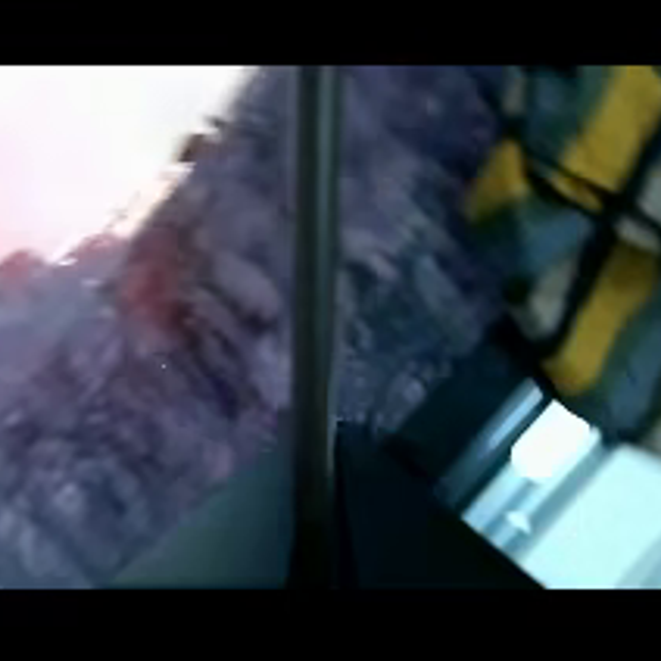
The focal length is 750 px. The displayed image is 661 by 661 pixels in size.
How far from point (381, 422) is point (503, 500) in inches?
3.51

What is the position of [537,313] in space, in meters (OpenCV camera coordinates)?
(0.110, -0.009, 0.401)

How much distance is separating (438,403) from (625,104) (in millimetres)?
184

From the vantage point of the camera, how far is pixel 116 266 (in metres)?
0.38

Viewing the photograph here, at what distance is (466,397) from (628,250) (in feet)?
0.40

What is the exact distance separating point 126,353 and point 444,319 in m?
0.17

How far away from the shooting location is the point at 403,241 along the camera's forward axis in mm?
412

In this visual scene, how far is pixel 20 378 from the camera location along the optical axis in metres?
0.37

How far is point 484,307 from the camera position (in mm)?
425

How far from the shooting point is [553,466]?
44.7 centimetres

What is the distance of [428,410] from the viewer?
42.9 cm

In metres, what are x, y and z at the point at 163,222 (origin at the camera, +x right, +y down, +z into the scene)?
(-0.085, -0.055, 0.381)

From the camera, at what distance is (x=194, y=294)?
384 mm

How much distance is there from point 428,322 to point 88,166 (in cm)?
20.0

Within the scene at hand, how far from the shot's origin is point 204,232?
38.4 centimetres

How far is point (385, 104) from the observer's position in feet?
1.32

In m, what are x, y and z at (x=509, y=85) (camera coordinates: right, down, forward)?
(0.095, -0.130, 0.403)

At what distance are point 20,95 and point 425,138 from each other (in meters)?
0.21
